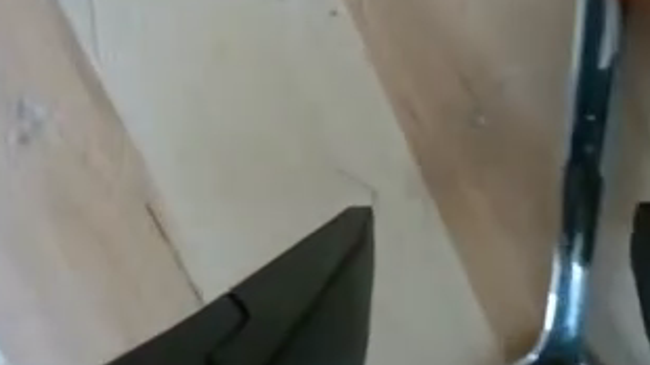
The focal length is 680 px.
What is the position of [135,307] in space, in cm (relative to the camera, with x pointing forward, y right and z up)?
(13.5, -3.4, -2.2)

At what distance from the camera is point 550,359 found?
120 mm

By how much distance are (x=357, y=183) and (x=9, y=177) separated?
0.062m

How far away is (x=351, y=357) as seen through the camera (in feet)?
0.302

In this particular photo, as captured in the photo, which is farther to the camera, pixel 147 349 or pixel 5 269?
pixel 5 269

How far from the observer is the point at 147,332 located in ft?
0.447

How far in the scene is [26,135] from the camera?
0.417ft

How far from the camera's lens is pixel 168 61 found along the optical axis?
118mm

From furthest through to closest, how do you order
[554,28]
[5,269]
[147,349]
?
1. [5,269]
2. [554,28]
3. [147,349]

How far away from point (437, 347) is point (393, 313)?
0.010 metres

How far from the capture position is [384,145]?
11.5 centimetres

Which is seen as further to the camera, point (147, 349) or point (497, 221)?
point (497, 221)

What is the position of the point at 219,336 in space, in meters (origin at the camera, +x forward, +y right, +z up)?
(0.070, -0.010, -0.015)

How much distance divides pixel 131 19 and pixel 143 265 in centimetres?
4.4

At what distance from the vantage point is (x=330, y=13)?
109 mm

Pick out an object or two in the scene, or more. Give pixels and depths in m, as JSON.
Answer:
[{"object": "metal spoon", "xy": [590, 149], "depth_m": 0.108}]

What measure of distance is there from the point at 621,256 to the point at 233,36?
0.250ft

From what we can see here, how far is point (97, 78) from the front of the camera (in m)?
0.121
